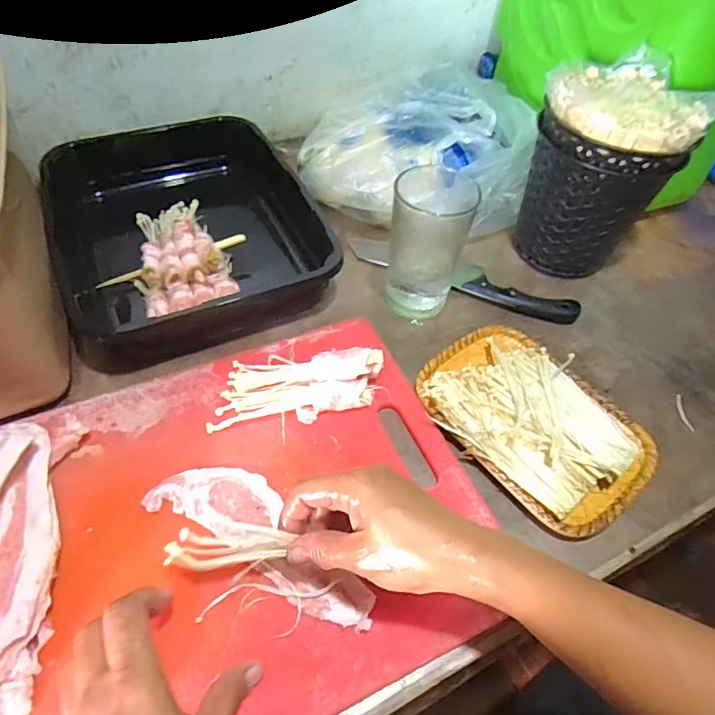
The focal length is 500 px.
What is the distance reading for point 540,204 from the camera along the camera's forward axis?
0.482 m

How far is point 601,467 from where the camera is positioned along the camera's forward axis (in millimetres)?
368

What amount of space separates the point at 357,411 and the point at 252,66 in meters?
0.449

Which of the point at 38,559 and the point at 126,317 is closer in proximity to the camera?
the point at 38,559

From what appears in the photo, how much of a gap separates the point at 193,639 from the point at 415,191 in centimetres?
41.8

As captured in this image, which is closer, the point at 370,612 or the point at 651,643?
the point at 651,643

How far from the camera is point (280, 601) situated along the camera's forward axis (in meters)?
0.318

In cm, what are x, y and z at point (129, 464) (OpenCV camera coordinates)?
(-17.0, 8.0, 36.9)

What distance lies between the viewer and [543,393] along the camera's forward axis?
401 millimetres

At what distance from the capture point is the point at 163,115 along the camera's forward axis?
0.576 m

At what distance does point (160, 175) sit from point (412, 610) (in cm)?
52.4

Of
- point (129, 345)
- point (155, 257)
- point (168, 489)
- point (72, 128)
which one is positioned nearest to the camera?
point (168, 489)

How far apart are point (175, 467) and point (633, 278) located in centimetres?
49.5

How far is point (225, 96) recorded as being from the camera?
59.8 centimetres

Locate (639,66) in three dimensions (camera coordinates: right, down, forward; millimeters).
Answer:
(256, -264, 450)

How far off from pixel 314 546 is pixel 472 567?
94 millimetres

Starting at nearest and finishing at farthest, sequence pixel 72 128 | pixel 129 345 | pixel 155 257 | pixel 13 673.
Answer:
1. pixel 13 673
2. pixel 129 345
3. pixel 155 257
4. pixel 72 128

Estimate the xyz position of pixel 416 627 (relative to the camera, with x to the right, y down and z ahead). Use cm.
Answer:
(3.7, 17.0, 31.2)

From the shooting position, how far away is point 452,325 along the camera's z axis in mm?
488

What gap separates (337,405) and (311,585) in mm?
134

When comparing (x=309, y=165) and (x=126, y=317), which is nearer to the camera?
(x=126, y=317)

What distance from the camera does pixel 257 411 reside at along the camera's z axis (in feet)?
1.311

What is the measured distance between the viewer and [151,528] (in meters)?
0.340
